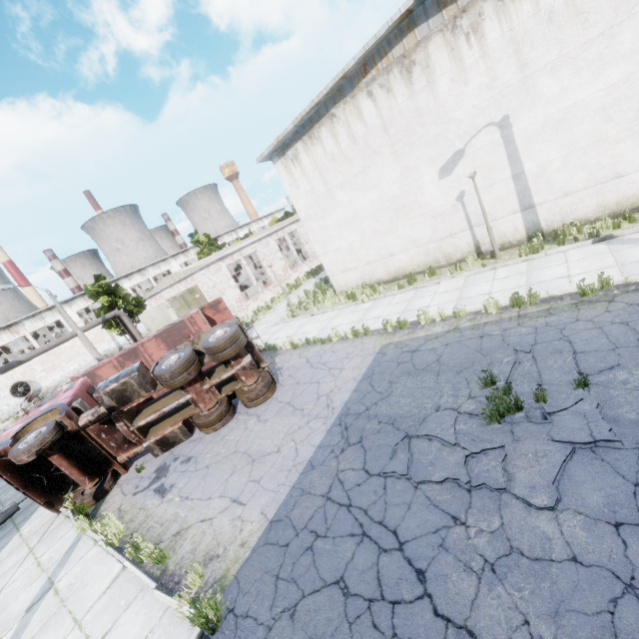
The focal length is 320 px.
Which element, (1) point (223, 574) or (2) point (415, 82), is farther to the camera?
(2) point (415, 82)

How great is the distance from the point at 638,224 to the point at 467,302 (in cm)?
538

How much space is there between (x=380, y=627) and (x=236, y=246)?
92.7ft

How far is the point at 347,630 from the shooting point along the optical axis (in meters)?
3.93

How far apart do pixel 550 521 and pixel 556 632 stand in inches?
44.8

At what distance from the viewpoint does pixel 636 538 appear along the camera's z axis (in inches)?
136

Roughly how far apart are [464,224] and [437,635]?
42.0ft

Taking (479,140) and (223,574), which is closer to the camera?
(223,574)

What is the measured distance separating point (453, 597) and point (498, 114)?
13123 mm

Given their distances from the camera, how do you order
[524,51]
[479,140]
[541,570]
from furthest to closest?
[479,140], [524,51], [541,570]

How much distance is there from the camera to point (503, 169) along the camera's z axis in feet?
37.5

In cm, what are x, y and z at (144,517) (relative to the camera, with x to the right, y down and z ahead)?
(-437, 495, 797)

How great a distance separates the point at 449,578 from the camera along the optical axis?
12.8 feet

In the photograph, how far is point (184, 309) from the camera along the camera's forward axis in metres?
25.2

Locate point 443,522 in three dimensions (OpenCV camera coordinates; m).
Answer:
(1.76, 2.88, 4.53)

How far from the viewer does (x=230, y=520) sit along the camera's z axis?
21.4ft

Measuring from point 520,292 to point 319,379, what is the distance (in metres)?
6.48

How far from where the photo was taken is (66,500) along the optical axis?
10.2 meters

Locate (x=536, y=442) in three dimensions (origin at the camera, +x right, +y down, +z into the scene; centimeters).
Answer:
(333, 189, 491)

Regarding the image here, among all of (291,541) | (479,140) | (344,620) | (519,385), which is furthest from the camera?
(479,140)

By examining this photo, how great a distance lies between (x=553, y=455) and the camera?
4.61m

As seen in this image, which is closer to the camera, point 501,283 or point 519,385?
point 519,385

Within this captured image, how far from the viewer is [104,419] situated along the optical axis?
32.1 ft
